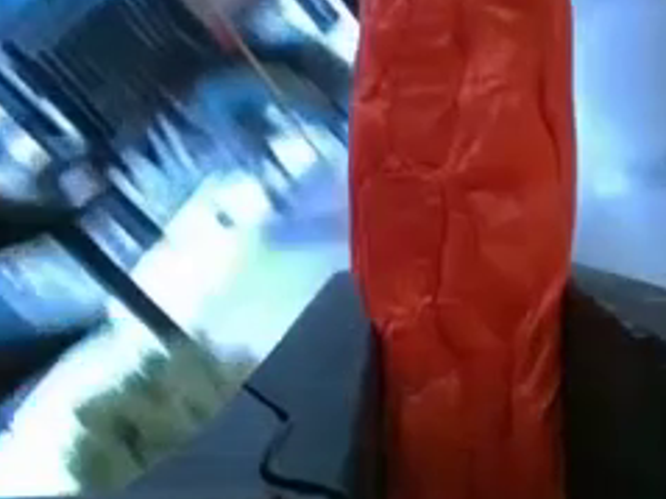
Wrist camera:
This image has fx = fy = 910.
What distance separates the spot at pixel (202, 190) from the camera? Somewhere near 363 cm.
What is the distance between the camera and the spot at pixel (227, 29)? That's 353 cm.
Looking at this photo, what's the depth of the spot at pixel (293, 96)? Roughly 363 cm.
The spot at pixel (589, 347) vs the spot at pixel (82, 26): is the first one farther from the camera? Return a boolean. false
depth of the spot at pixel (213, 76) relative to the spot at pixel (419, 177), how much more It's 346 cm deeper.
